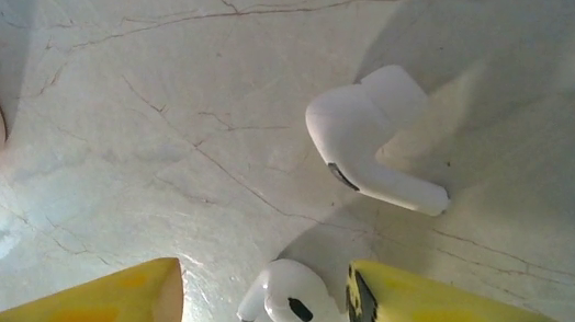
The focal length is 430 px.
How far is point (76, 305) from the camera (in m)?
0.070
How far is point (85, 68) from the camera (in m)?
0.134
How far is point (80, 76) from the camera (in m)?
0.136
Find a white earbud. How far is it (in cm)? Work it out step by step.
Pixel: (289, 290)
Edge pixels: (252, 285), (340, 317)
Size in the image = √((340 - 252)² + (317 - 285)²) = 94 px
Real size ≈ 2.5 cm
Depth = focal length × real size / size in the image = 430 × 2.5 / 94 = 11.4 cm
